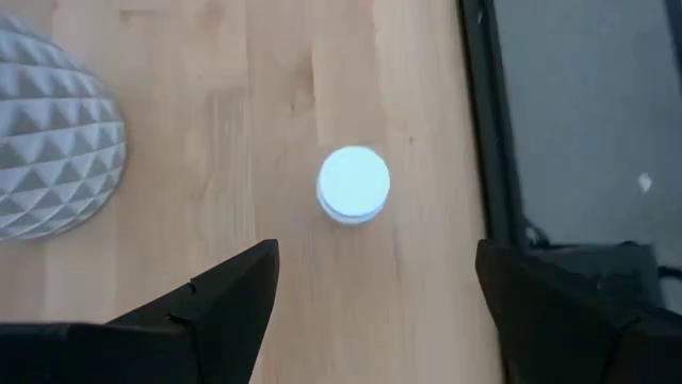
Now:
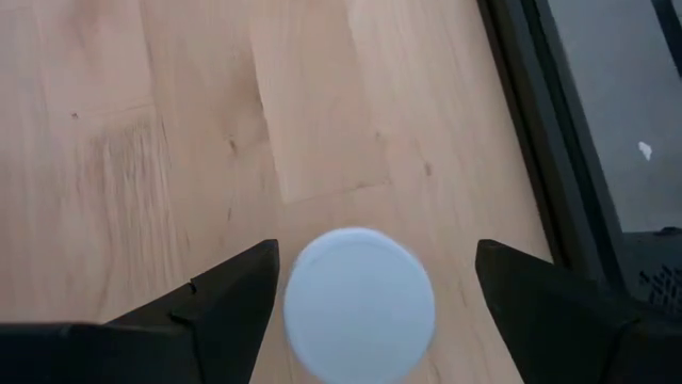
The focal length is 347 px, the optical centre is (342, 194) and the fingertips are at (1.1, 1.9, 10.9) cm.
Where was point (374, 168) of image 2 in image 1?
[377, 132]
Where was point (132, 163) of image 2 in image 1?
[230, 110]
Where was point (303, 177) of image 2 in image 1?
[332, 132]
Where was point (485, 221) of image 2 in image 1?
[442, 184]
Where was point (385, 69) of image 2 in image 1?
[393, 70]
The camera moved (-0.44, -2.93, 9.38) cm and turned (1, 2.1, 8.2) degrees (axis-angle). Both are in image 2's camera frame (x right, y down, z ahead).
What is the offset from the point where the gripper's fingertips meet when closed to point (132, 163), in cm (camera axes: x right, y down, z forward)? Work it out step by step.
In image 1: (230, 110)
Lens distortion: small
With the camera's turn undone = (230, 110) rotated by (-1, -2.1, -8.2) degrees = (206, 133)
Parallax in x = 206 - 132 = 74 px
Pixels from centre = 206 - 342 = -136 px
Depth = (focal length * move right - pixels from centre * move ahead) / parallax = (347 * (-0.44) - (-136) * 9.38) / 74 = (-152.68 - (-1275.68)) / 74 = 1123 / 74 = 15.2 cm
Right of the camera = (x - centre x) * depth / focal length = (132 - 342) * 15.2 / 347 = -9.2 cm
Down from the camera = (y - centre y) * depth / focal length = (163 - 194) * 15.2 / 347 = -1.4 cm
Offset = (right, down, depth) - fingertips = (-9.2, -1.4, 15.2) - (1.1, 1.9, 10.9) = (-10.3, -3.3, 4.3) cm
Is that point where the fingertips would close? no
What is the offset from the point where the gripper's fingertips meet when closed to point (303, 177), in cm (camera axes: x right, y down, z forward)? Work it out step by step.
In image 1: (332, 132)
Lens distortion: small
With the camera's turn undone = (332, 132) rotated by (-1, -2.1, -8.2) degrees = (311, 141)
Parallax in y = 141 - 177 = -36 px
Pixels from centre = 141 - 194 = -53 px
Depth = (focal length * move down - pixels from centre * move ahead) / parallax = (347 * (-2.93) - (-53) * 9.38) / (-36) = (-1016.71 - (-497.14)) / (-36) = -519.57 / (-36) = 14.4 cm
Right of the camera = (x - centre x) * depth / focal length = (303 - 342) * 14.4 / 347 = -1.6 cm
Down from the camera = (y - centre y) * depth / focal length = (177 - 194) * 14.4 / 347 = -0.7 cm
Offset = (right, down, depth) - fingertips = (-1.6, -0.7, 14.4) - (1.1, 1.9, 10.9) = (-2.7, -2.6, 3.5) cm
Is that point where the fingertips would close? no
